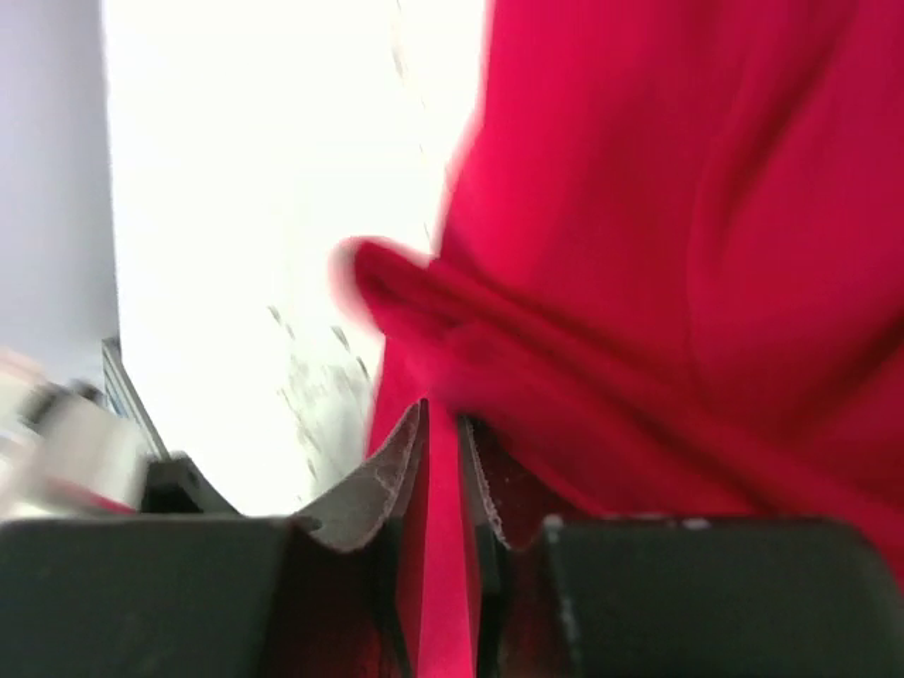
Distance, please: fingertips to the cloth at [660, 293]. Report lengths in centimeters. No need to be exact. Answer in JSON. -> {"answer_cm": 7}
